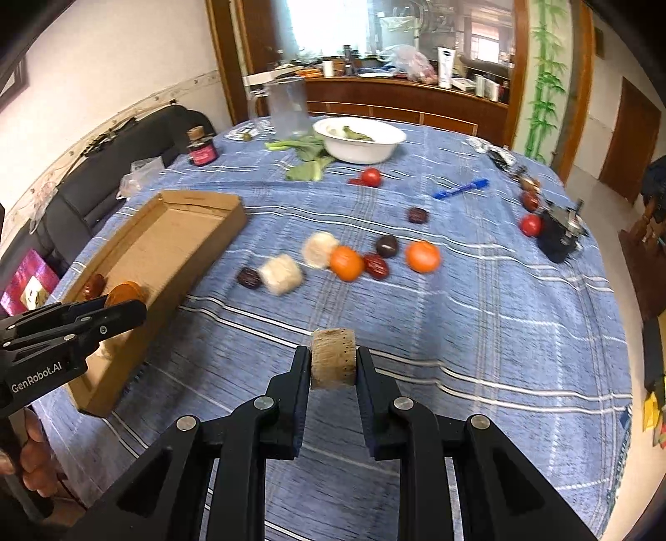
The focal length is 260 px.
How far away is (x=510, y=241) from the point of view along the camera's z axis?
0.26 meters

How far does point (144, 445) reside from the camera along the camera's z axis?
0.15 metres

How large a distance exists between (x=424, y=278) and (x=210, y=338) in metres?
0.21

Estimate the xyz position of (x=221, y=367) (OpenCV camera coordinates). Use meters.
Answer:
(-0.093, 0.069, 0.198)

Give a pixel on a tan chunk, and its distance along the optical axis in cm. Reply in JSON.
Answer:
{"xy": [333, 358], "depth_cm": 10.2}

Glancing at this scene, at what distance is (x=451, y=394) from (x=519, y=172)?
1.551 feet

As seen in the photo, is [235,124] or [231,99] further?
[235,124]

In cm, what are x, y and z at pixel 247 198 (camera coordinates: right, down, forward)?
(-12.3, -13.2, 35.3)

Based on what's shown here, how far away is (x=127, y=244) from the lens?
1.034 ft

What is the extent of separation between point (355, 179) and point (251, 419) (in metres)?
0.34

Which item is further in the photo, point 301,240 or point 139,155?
point 139,155

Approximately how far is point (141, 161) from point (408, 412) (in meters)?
1.20

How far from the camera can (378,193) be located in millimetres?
315

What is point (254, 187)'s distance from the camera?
1.164 ft

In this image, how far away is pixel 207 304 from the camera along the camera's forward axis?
0.775 ft

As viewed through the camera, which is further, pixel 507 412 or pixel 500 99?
pixel 500 99

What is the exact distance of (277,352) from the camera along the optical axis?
0.20m

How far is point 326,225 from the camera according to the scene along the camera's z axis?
0.970ft
